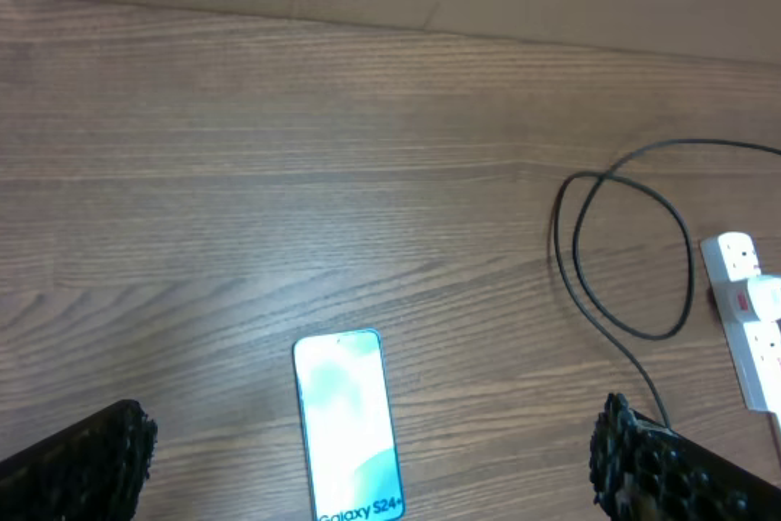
the phone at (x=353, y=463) L-R distance from jaws ... 20 mm left
the phone distance along gripper axis ... 204 mm
the phone vertical displacement from fingertip boresight, wrist camera ... 249 mm down
